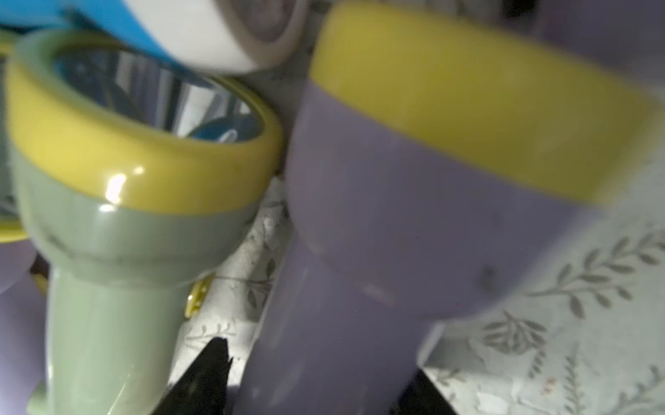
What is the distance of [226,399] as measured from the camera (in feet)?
0.251

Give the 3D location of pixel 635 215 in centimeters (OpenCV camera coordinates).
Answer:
(6.9, 0.1, 7.3)

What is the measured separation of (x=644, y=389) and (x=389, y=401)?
79 mm

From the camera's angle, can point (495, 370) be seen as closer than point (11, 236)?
No

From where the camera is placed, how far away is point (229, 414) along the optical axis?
0.074m

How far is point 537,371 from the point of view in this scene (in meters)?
0.094

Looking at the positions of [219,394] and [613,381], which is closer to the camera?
[219,394]

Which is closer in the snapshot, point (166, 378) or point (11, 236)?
point (11, 236)

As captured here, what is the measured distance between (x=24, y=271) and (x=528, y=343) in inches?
6.45

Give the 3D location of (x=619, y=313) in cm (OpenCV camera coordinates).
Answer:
(7.4, 2.5, 8.3)

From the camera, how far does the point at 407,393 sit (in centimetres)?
7.8

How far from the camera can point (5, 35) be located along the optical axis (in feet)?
0.170

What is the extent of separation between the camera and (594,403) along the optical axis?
9.6 centimetres

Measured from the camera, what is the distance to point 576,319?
8.5 cm

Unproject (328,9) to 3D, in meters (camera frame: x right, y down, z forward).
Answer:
(-0.001, -0.042, 0.063)

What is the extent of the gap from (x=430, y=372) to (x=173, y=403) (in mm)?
78

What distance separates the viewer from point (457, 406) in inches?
4.12

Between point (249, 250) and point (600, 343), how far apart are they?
0.102 meters

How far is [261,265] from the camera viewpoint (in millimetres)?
93
